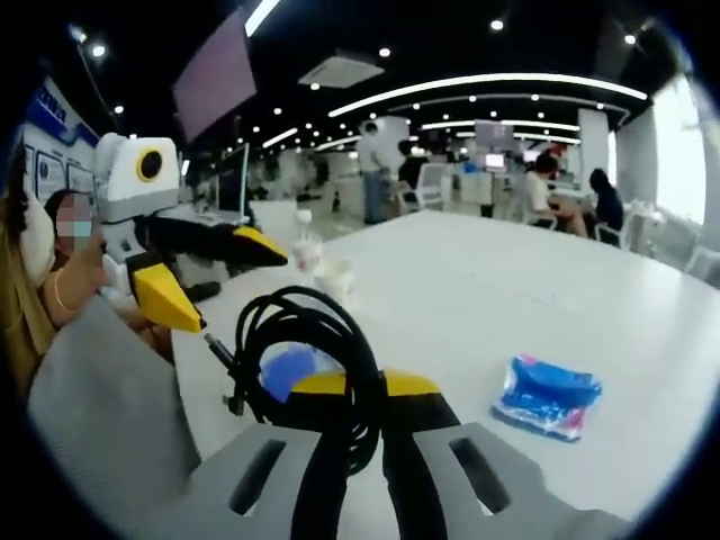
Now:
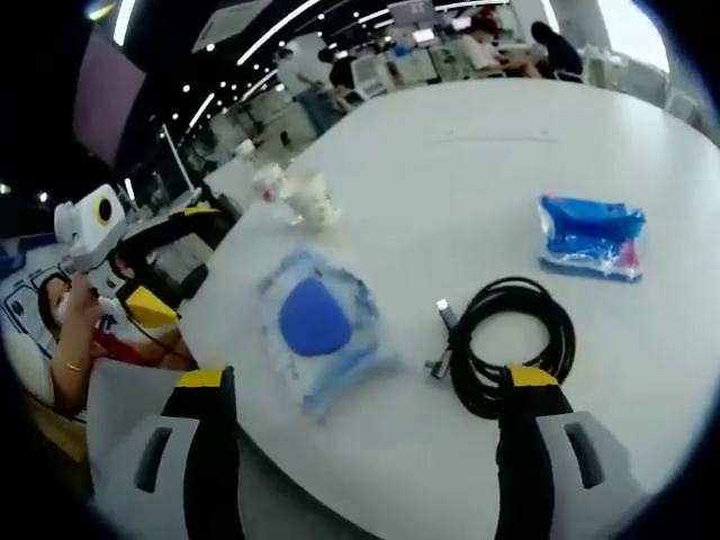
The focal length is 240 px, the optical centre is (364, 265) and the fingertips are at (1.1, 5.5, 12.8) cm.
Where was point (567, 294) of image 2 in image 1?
[504, 439]
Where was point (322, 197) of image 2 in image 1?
[345, 290]
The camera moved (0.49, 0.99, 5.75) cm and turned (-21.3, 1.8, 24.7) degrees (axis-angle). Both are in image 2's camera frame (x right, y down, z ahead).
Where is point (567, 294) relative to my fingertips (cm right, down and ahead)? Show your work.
Same point in image 1: (504, 439)
Lens distortion: too large to triangulate
Depth: about 15.5 cm
Right of the camera: about 18.1 cm
Down from the camera: about 2.6 cm
From the fingertips = (right, down, depth) - fingertips = (18.1, 2.6, 15.5) - (1.1, 5.5, 12.8) = (17.0, -2.9, 2.7) cm
Between the fingers? no
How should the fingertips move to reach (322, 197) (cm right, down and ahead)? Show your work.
Same point in image 1: (345, 290)
Lens distortion: too large to triangulate
Depth: about 33.5 cm
Right of the camera: about -6.2 cm
Down from the camera: about -9.9 cm
From the fingertips = (right, down, depth) - fingertips = (-6.2, -9.9, 33.5) - (1.1, 5.5, 12.8) = (-7.3, -15.4, 20.7) cm
Between the fingers? no
